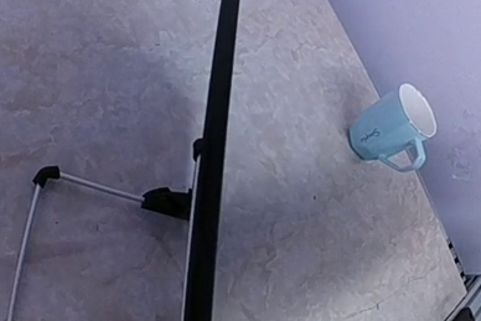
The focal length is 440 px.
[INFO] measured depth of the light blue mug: 564 millimetres.
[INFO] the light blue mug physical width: 118 millimetres.
